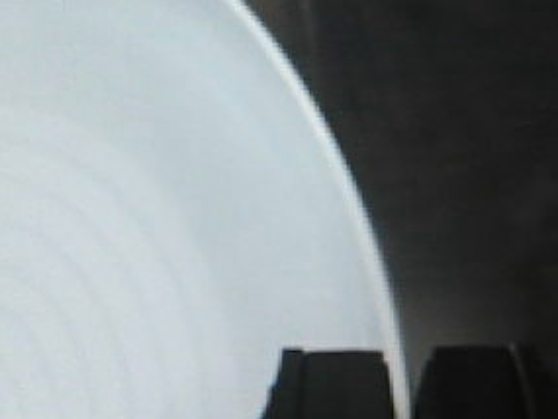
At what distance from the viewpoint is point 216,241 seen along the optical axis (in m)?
0.157

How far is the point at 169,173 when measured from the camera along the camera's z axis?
0.160m

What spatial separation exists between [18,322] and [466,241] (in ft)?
0.482

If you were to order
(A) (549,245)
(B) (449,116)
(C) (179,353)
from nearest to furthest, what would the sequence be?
(C) (179,353)
(A) (549,245)
(B) (449,116)

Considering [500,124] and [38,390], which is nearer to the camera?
[38,390]

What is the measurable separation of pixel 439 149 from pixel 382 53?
4.0 centimetres

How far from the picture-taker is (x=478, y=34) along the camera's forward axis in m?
0.305

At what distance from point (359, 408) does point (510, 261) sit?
186 millimetres

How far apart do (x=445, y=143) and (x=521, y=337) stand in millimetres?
65

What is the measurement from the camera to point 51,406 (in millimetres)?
171

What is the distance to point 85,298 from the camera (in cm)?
16.9

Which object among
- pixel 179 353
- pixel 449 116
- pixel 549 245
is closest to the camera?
pixel 179 353

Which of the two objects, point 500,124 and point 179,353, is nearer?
point 179,353

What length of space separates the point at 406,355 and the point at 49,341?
0.418ft

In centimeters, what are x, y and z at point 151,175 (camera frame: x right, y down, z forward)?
(-2.0, -0.6, 16.2)

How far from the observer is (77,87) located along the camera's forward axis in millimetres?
167

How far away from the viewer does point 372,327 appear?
140 millimetres

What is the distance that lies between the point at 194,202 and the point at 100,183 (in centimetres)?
1.8

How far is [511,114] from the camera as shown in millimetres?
292

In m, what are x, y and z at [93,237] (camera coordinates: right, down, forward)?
(-0.030, 0.004, 0.167)

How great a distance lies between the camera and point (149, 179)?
0.531 ft

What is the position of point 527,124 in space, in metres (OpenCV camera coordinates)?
(0.075, -0.026, 0.289)
